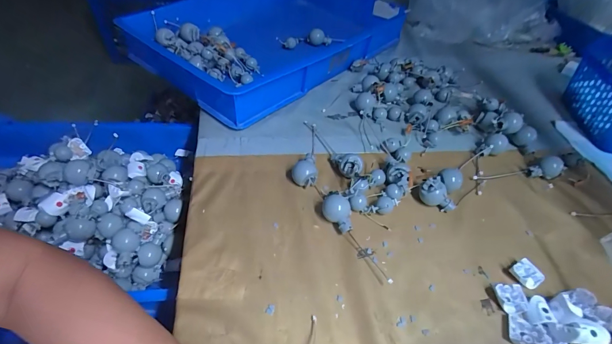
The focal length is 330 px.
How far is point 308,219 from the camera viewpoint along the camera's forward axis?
456mm

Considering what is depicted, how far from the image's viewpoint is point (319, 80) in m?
0.726

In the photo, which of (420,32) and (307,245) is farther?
(420,32)

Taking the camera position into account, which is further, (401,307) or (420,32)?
(420,32)

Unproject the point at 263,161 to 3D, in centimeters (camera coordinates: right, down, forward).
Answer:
(-6.8, -1.6, 53.7)

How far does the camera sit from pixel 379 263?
0.414 metres

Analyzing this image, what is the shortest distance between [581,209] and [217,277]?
554 millimetres

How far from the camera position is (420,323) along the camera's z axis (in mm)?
366

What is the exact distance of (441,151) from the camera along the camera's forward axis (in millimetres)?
589

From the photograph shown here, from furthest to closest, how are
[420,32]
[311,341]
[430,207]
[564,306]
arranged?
[420,32]
[430,207]
[564,306]
[311,341]

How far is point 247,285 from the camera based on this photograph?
0.384m

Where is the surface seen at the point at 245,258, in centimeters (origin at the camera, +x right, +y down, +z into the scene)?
(-7.3, 10.5, 40.4)

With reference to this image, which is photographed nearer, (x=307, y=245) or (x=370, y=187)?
(x=307, y=245)

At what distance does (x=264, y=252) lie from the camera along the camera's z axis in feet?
1.352

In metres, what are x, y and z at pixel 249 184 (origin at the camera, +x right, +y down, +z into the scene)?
(-0.084, 0.019, 0.503)

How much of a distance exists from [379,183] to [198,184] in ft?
0.886

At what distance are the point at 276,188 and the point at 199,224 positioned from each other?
122 mm

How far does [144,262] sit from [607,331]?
0.595 m

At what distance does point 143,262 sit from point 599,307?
0.598 meters

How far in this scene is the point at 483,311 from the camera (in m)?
0.386

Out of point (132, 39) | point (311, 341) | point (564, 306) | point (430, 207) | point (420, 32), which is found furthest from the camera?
point (420, 32)

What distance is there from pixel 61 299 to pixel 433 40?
109.3 cm

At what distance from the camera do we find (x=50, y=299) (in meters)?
0.263
